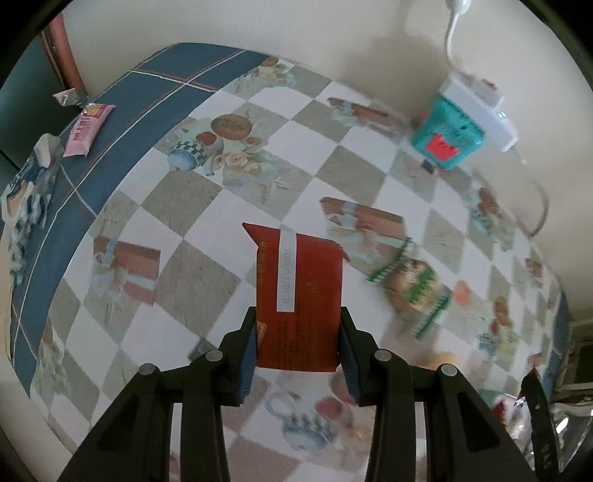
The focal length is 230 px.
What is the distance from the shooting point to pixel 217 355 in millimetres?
74

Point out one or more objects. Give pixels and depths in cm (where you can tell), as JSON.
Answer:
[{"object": "pink packet", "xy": [87, 129]}, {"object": "dark red snack packet", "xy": [300, 292], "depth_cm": 9.9}]

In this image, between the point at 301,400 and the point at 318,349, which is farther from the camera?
the point at 301,400

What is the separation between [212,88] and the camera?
0.242 metres

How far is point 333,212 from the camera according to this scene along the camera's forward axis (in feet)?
0.693

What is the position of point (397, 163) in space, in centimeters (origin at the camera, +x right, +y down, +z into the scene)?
(12.5, -11.2, 24.4)

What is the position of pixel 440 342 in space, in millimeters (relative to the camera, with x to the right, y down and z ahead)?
(152, 92, 191)

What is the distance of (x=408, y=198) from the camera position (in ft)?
0.759

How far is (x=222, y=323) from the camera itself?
17.1 centimetres

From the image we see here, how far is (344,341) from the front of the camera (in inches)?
3.57

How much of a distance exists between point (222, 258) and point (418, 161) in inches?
10.58

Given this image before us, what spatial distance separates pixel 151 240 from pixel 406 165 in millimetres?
298

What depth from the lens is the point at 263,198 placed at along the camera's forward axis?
0.205 metres

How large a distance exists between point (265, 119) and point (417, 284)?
0.792 ft

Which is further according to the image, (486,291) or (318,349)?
(486,291)

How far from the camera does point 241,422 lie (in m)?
0.149

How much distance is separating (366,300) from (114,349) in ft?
0.786

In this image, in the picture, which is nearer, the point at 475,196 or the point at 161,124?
the point at 161,124
